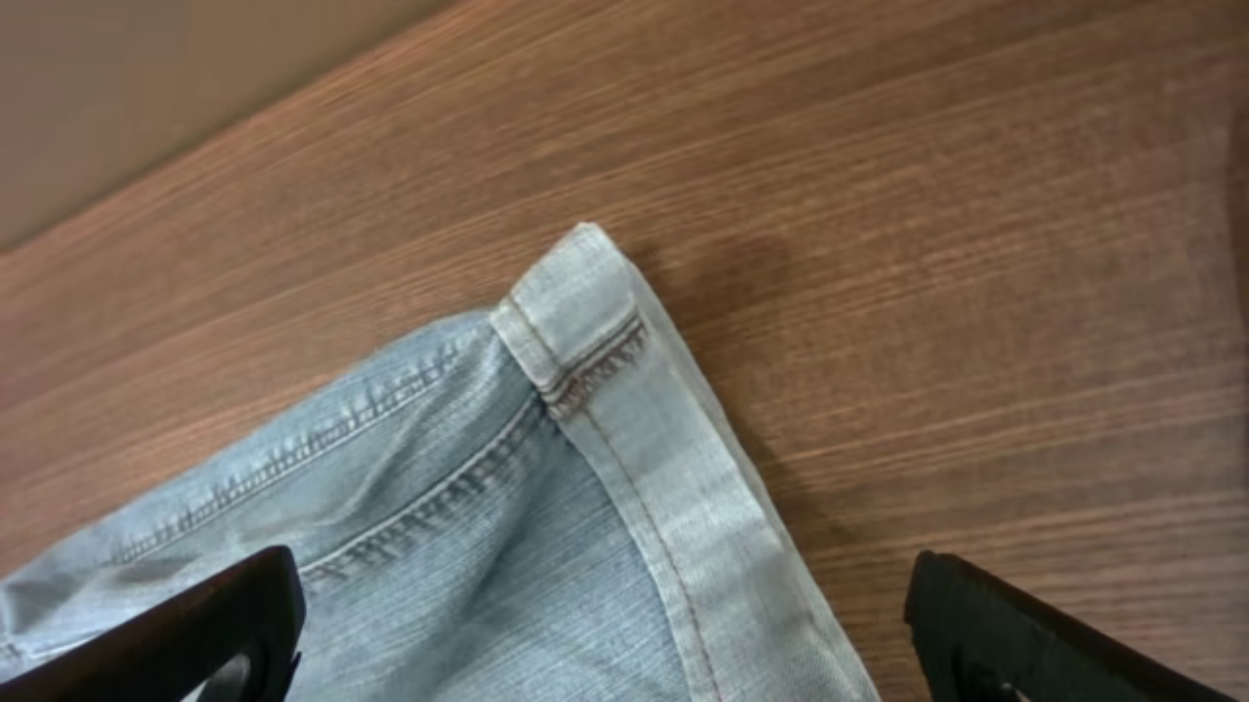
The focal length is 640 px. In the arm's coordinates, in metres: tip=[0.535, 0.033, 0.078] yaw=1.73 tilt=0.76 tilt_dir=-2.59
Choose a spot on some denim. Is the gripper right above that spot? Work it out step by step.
Denim: at (510, 496)
Going straight down, the gripper lands at: (723, 554)
Error right in the picture: about -0.066 m
Error up in the picture: about 0.015 m
Picture right, in the arm's axes = (cos(yaw), sin(yaw)) = (cos(1.73), sin(1.73)) = (-0.159, 0.987)
Picture up, in the arm's axes = (-sin(yaw), cos(yaw)) = (-0.987, -0.159)
Move = error right * picture right + error up * picture up = -0.066 * (-0.159, 0.987) + 0.015 * (-0.987, -0.159) = (-0.004, -0.068) m
New position = tip + move = (0.535, 0.033) + (-0.004, -0.068) = (0.531, -0.035) m
Distance to move = sqrt((-0.004)^2 + (-0.068)^2) = 0.068 m
Lined up (within 0.02 m)? 0.068 >= 0.02, so no
